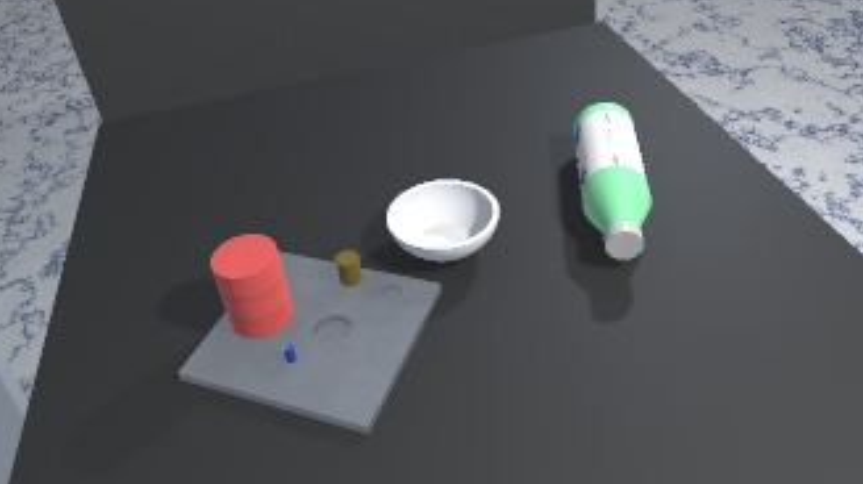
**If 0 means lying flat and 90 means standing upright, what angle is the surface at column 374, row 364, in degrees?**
0°

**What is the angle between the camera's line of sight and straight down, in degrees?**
50°

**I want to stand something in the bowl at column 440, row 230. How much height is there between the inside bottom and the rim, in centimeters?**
3.2 cm

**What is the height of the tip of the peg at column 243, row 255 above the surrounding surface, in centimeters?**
6.6 cm

